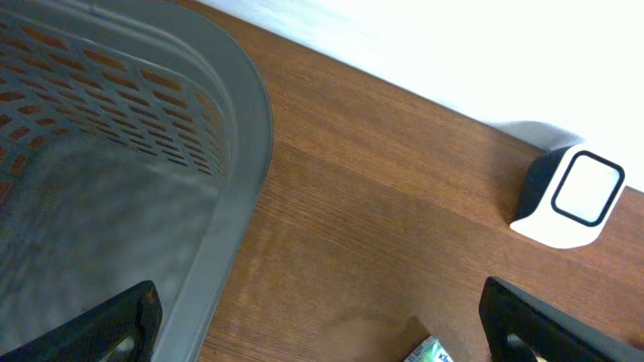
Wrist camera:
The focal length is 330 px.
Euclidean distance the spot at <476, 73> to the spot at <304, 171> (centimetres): 25.6
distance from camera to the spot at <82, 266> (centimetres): 36.4
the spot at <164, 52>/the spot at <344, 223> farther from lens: spot at <344, 223>
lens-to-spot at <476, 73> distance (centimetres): 41.7
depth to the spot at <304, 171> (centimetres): 44.4
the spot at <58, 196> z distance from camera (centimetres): 37.5
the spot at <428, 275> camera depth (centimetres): 43.7
